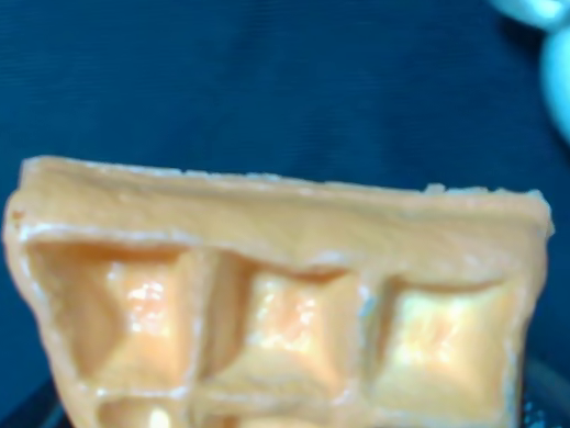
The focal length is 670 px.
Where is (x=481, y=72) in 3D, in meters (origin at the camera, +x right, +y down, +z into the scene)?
(0.076, -0.055, 0.263)

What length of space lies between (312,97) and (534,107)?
0.086 meters

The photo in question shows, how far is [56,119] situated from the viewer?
0.280 metres

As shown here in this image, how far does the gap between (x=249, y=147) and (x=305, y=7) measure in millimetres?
59

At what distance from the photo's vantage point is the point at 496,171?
0.268 meters

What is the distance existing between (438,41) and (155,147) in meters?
0.121

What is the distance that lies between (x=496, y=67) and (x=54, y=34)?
0.580ft

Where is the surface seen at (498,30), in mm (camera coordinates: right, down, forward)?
(81, -70, 260)

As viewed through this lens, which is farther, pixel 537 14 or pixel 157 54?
pixel 157 54

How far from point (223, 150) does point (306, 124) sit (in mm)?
36

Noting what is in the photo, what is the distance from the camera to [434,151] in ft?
0.883

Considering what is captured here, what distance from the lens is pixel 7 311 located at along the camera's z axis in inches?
11.53

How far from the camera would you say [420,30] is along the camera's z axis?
26.3 centimetres

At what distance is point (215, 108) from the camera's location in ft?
0.897

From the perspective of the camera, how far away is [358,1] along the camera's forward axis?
263mm

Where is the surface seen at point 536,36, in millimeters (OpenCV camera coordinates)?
(96, -67, 260)

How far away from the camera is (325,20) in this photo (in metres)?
0.265

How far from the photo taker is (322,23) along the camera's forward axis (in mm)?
265

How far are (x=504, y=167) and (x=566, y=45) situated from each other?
0.059m
